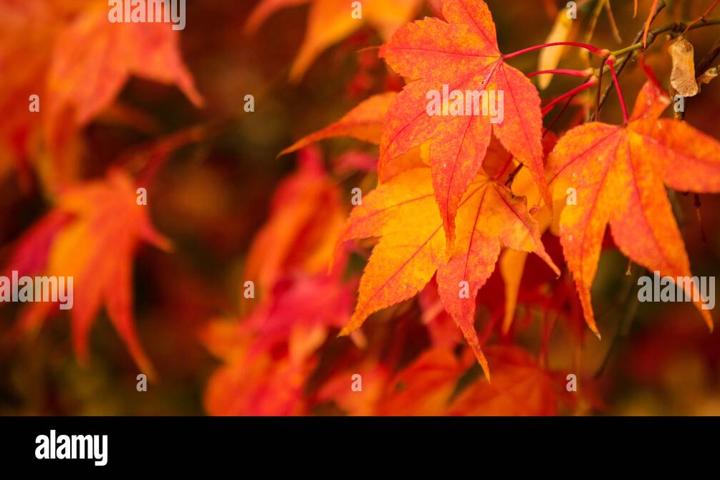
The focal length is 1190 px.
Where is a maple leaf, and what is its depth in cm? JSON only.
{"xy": [454, 72], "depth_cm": 30.7}
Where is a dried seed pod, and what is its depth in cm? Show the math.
Location: (683, 67)
Edge pixels: (679, 37), (685, 96)
Apparent size = sqrt((685 - 679)^2 + (96 - 37)^2) = 59 px
True size: about 1.5 cm
Depth = focal length * true size / apparent size = 1190 * 1.5 / 59 = 30.3 cm
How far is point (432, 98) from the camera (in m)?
0.303
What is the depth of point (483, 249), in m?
0.299
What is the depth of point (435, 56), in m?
0.309
